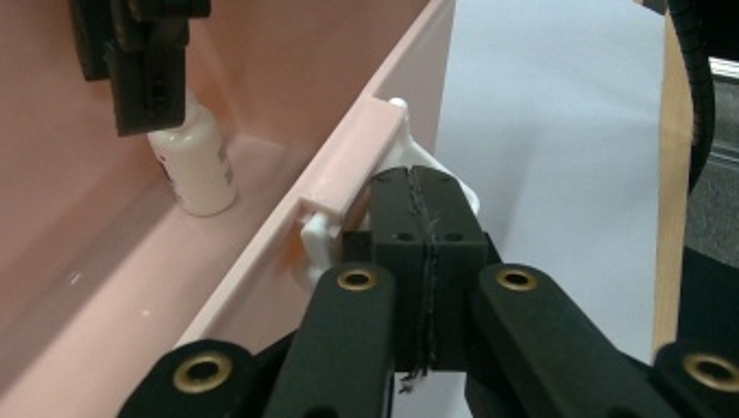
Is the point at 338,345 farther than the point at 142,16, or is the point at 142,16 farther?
the point at 142,16

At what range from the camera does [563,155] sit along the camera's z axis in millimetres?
275

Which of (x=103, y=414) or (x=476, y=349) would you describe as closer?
(x=476, y=349)

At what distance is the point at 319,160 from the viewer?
0.274 feet

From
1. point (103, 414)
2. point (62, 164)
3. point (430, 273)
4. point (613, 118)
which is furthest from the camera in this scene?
point (613, 118)

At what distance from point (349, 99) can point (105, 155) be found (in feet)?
0.403

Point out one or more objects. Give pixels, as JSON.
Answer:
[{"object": "white latch", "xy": [419, 149]}]

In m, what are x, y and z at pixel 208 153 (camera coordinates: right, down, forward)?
(-0.075, -0.026, 0.223)

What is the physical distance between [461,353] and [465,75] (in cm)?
27.3

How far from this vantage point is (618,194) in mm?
255

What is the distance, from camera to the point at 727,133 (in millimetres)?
1170

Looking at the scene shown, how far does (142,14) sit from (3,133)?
0.100 m

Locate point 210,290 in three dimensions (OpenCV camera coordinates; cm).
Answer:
(-7.4, 3.8, 22.1)

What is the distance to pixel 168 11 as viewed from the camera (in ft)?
0.453

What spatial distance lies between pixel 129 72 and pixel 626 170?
0.826ft

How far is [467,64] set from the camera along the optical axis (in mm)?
334

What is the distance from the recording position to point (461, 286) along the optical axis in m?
0.084

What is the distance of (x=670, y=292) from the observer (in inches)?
8.77
